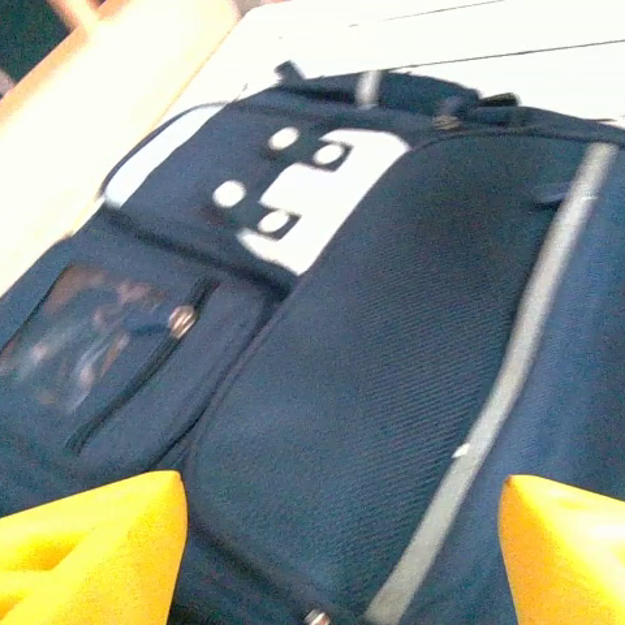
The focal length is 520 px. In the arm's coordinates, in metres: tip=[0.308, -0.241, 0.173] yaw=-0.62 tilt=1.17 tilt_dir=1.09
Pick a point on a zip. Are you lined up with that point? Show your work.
Zip: pixel (184, 318)
Spot straight below the gripper: (432, 598)
Offset right in the image ≈ -0.113 m
Offset up in the image ≈ 0.137 m
Image right, in the arm's axes = (cos(yaw), sin(yaw)) = (cos(-0.62), sin(-0.62)) = (0.814, -0.581)
Image up, in the arm's axes = (-sin(yaw), cos(yaw)) = (0.581, 0.814)
Move = offset right · image right + offset up · image up = -0.113 · (0.814, -0.581) + 0.137 · (0.581, 0.814) = (-0.012, 0.177) m
New position = tip + move = (0.308, -0.241) + (-0.012, 0.177) = (0.296, -0.064) m
Distance to move = √((-0.012)² + 0.177²) = 0.177 m
Lined up (within 0.02 m)? 0.177 ≥ 0.02, so no
